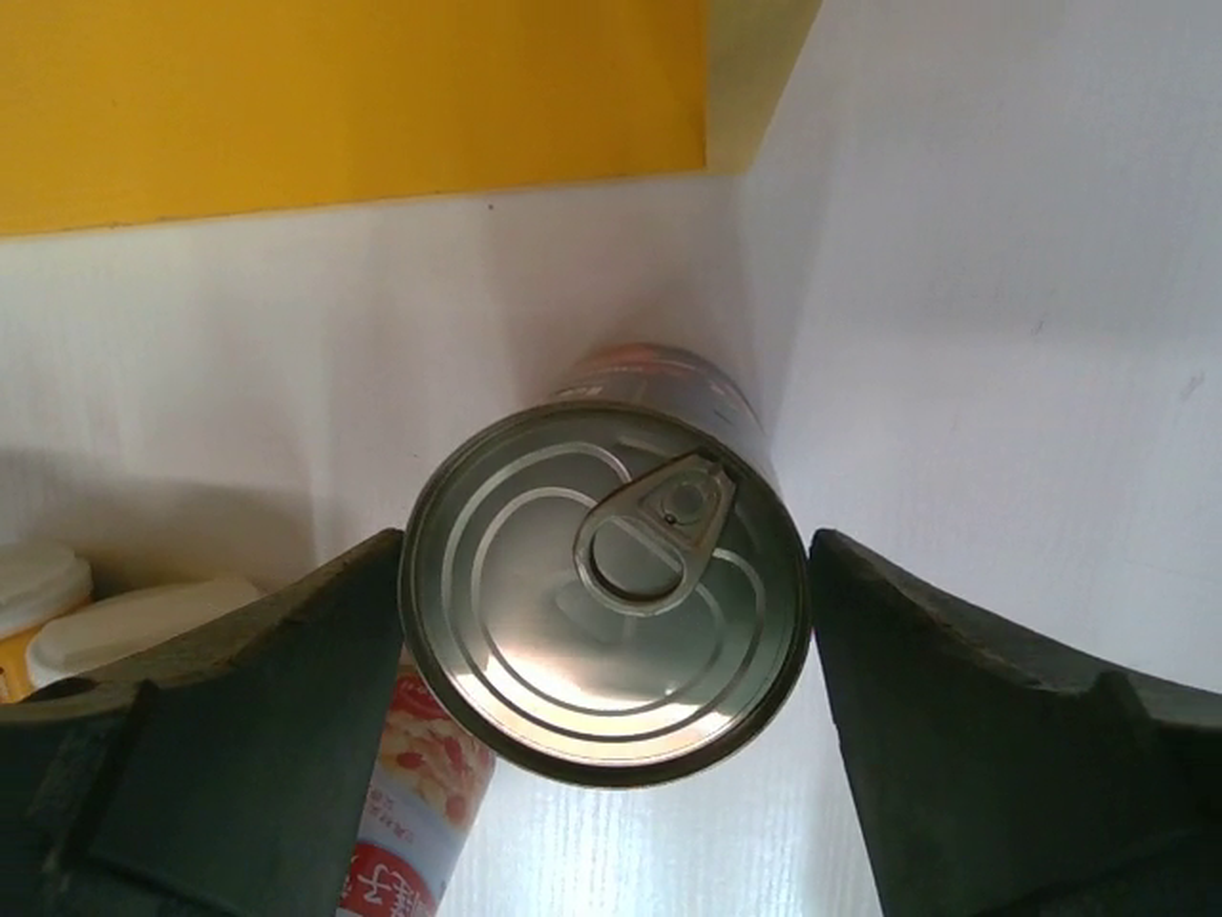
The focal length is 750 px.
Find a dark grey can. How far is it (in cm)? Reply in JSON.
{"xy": [604, 606], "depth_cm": 13.5}
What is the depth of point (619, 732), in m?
0.139
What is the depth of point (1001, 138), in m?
0.203
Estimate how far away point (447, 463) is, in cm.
12.8
